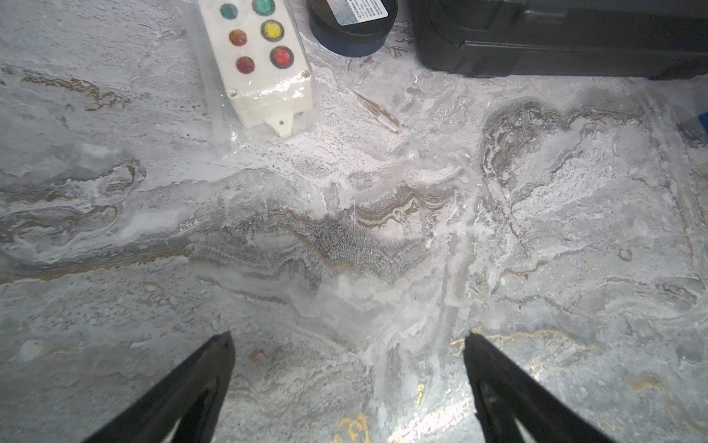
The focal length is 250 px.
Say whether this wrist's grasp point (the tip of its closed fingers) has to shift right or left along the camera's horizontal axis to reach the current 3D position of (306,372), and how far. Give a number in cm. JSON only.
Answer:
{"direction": "left", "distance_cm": 2.6}

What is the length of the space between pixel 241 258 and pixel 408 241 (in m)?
0.118

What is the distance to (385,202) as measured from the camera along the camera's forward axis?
7.55 inches

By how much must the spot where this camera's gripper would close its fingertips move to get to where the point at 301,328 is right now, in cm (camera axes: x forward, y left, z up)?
(6.5, 3.0, -2.1)

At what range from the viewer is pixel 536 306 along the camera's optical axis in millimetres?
187

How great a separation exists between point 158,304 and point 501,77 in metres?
0.334

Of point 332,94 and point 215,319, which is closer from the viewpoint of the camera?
point 215,319

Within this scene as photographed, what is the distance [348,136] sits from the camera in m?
0.203

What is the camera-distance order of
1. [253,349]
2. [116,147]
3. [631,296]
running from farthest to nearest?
[631,296] → [116,147] → [253,349]

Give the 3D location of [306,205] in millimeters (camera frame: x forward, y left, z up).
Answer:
(182, 31, 3)

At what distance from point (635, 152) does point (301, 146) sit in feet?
1.073

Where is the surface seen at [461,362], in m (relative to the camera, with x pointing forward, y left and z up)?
(0.169, -0.077, -0.098)

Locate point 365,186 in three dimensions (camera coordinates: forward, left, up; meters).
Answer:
(0.193, -0.013, 0.017)

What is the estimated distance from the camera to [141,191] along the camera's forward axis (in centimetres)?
16.8

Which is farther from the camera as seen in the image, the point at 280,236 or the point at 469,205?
the point at 469,205

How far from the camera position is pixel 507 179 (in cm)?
21.4

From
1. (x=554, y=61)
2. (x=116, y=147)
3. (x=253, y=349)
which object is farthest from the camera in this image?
(x=554, y=61)

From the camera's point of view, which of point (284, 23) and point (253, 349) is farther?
point (284, 23)

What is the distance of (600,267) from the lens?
0.205m

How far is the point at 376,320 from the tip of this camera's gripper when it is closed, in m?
0.078

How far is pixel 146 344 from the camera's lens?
5.73 inches

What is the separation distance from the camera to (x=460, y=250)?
7.49 inches

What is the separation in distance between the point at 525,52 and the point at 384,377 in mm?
261

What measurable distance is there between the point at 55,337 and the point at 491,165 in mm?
318

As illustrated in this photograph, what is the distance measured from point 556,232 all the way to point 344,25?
0.240m

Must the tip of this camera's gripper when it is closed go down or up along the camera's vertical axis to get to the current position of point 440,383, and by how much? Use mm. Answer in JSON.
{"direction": "down", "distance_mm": 57}

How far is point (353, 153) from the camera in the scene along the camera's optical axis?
199 millimetres
